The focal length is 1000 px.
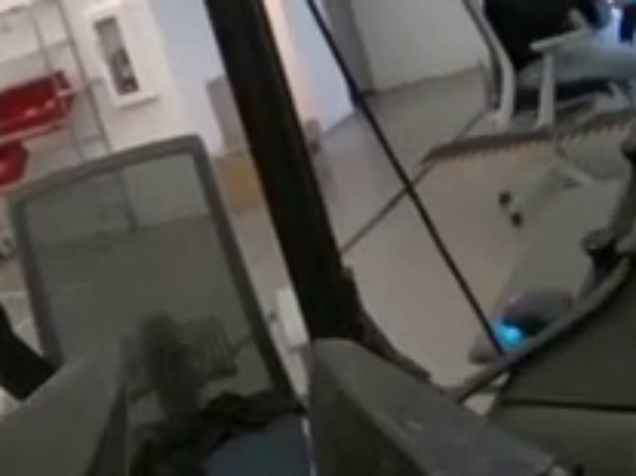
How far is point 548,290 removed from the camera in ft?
4.075

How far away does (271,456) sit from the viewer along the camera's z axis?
1928 mm

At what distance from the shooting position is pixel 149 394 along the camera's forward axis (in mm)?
2092

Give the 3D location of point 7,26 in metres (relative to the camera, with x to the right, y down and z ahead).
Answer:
(-1.740, -1.190, 5.361)

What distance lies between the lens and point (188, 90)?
5513 mm

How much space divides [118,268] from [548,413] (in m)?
1.812

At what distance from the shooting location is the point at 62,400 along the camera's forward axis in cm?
8.6

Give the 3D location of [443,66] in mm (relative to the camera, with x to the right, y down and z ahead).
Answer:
(711, -1025, 6127)

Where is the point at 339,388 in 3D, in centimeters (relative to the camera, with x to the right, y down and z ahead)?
(0.2, 1.4, 9.7)

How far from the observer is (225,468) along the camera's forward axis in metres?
1.917

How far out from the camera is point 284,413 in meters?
2.103

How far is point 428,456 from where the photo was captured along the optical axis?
0.080 m

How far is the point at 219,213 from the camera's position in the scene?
221.7cm

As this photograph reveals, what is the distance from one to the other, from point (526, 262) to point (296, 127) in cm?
65.6
